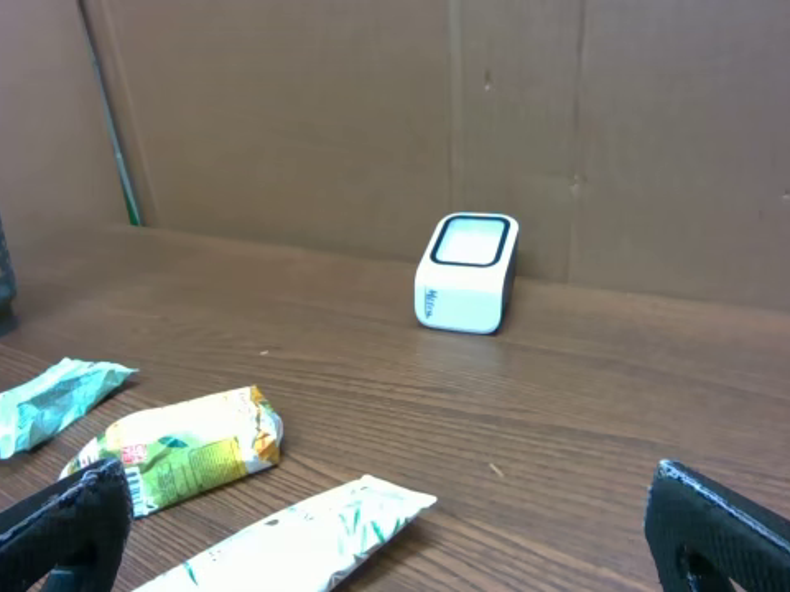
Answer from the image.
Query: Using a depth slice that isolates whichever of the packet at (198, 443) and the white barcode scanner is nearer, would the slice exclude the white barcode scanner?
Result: yes
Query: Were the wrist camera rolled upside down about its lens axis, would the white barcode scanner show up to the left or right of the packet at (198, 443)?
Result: left
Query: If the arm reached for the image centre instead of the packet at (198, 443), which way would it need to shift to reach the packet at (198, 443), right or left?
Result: left
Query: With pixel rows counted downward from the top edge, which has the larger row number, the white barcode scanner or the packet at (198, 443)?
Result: the packet
